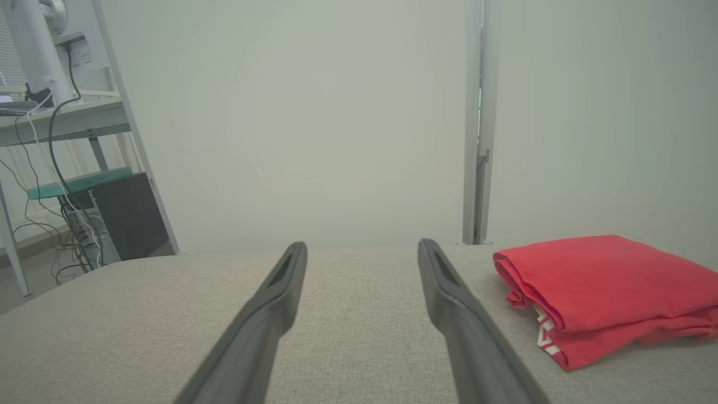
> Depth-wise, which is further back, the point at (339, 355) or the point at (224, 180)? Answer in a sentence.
Comparing how far the point at (339, 355) and the point at (224, 180) are from the camera, the farther is the point at (224, 180).
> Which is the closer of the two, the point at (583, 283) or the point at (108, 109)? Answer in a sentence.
Of the point at (108, 109) and the point at (583, 283), the one nearer the lens is the point at (583, 283).
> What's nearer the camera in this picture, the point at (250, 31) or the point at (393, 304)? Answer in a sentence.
Checking the point at (250, 31) against the point at (393, 304), the one with less depth is the point at (393, 304).
